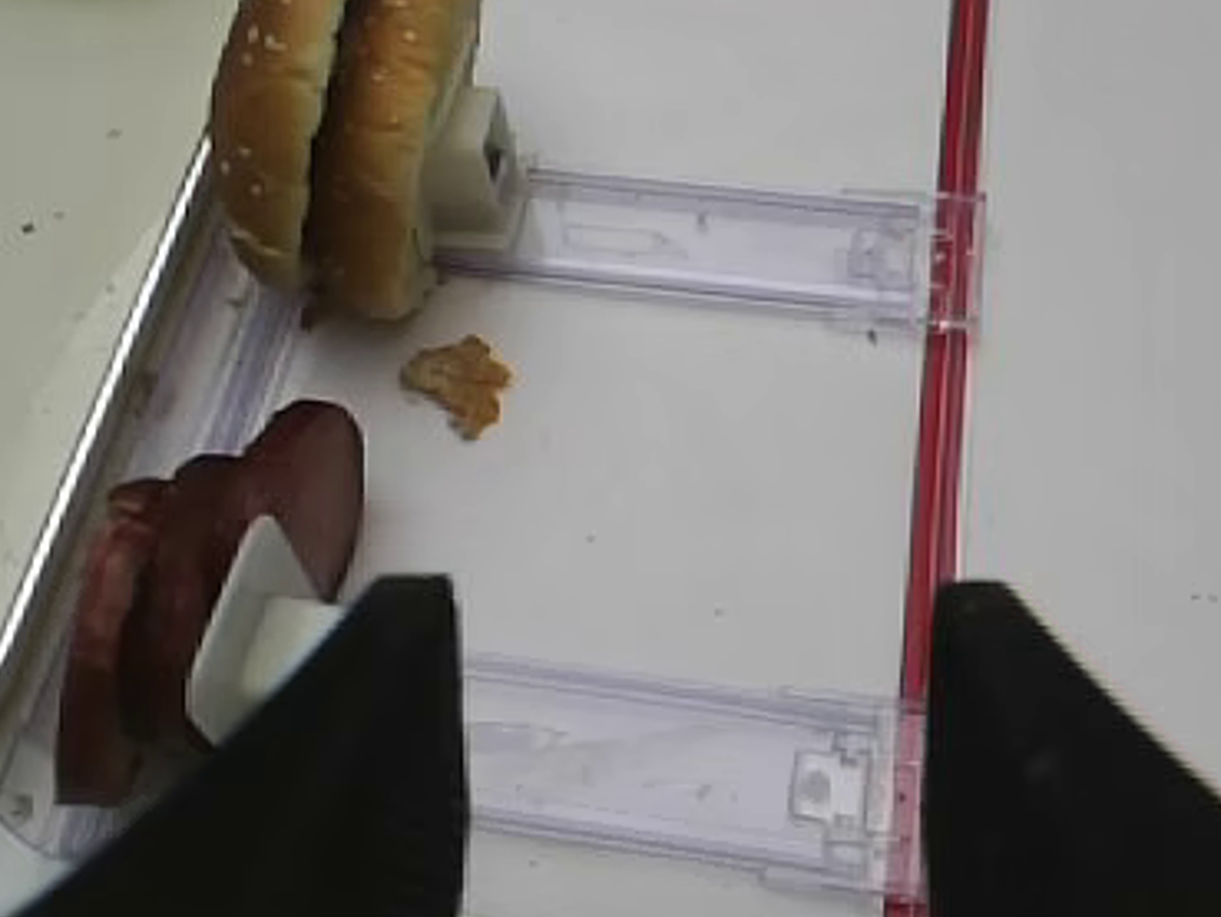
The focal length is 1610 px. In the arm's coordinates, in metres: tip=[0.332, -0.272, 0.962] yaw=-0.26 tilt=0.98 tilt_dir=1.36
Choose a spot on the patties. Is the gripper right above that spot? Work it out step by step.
Patties: at (196, 587)
Going straight down, the gripper lands: below the picture
Error right in the picture ≈ -0.100 m
Error up in the picture ≈ 0.078 m
Picture right, in the arm's axes = (cos(yaw), sin(yaw)) = (cos(-0.26), sin(-0.26)) = (0.966, -0.257)
Picture up, in the arm's axes = (-sin(yaw), cos(yaw)) = (0.257, 0.966)
Move = error right × picture right + error up × picture up = -0.100 × (0.966, -0.257) + 0.078 × (0.257, 0.966) = (-0.077, 0.101) m
Target = tip + move = (0.332, -0.272) + (-0.077, 0.101) = (0.255, -0.171) m
Distance to move = √((-0.077)² + 0.101²) = 0.127 m
Lined up (within 0.02 m)? 0.127 ≥ 0.02, so no
